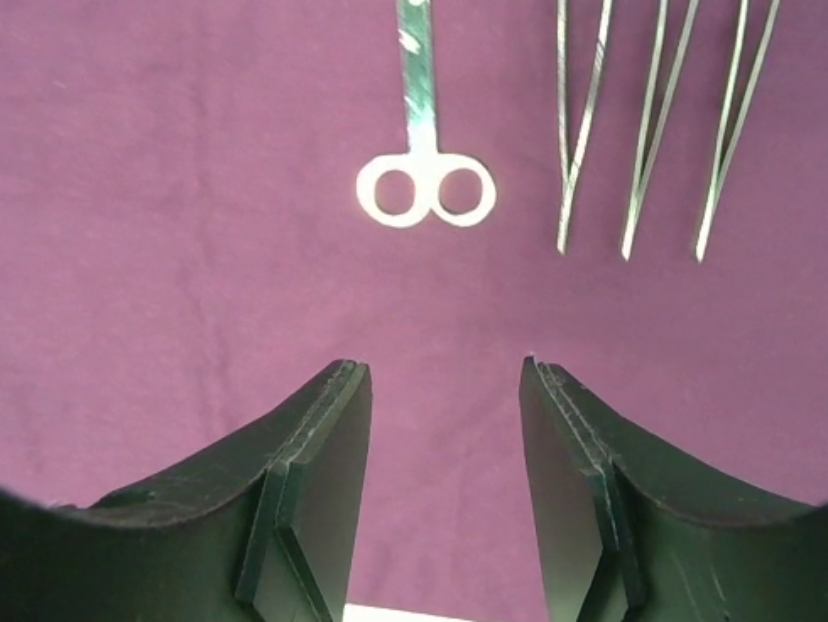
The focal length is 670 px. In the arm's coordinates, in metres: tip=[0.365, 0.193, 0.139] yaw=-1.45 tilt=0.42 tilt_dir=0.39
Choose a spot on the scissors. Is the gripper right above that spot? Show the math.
Scissors: pixel (424, 163)
Going straight down, the gripper lands at: (476, 187)
Gap right in the image ≈ -0.020 m
Gap up in the image ≈ 0.008 m
Image right, in the arm's axes = (cos(yaw), sin(yaw)) = (cos(-1.45), sin(-1.45)) = (0.121, -0.993)
Image up, in the arm's axes = (-sin(yaw), cos(yaw)) = (0.993, 0.121)
Move = gap right × image right + gap up × image up = -0.020 × (0.121, -0.993) + 0.008 × (0.993, 0.121) = (0.006, 0.021) m
Target = tip + move = (0.365, 0.193) + (0.006, 0.021) = (0.371, 0.214) m
Distance to move = √(0.006² + 0.021²) = 0.022 m
Lined up (within 0.02 m)? 0.022 ≥ 0.02, so no
